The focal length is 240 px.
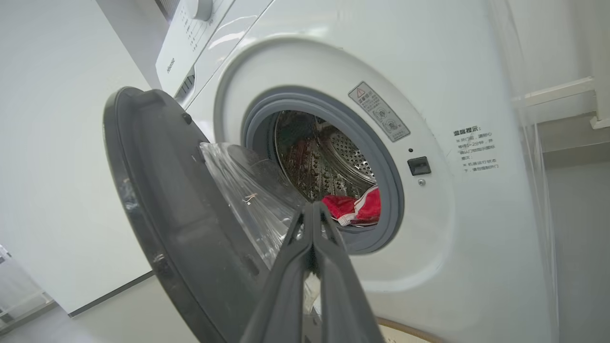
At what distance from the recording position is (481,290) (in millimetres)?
304

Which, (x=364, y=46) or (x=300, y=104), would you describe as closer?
(x=364, y=46)

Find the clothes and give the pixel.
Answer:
(354, 210)

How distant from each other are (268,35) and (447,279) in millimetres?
413

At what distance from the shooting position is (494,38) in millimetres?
169

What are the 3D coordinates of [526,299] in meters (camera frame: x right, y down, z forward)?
(0.267, 0.130, 0.268)

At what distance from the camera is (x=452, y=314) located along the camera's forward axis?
1.202 ft

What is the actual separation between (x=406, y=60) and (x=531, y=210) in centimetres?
18.1

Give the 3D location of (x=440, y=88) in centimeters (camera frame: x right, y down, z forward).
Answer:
(12.4, -9.3, 20.9)

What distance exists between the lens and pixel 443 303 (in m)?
0.366

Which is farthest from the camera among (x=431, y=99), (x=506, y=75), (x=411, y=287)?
(x=411, y=287)

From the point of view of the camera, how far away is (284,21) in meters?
0.268

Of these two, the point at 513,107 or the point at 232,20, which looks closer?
the point at 513,107

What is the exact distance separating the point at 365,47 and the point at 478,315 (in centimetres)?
39.0

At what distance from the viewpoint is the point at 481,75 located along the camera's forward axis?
186 millimetres

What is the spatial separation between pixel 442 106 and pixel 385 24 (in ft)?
0.300

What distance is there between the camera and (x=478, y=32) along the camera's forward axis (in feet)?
0.563

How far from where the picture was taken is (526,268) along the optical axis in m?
0.247
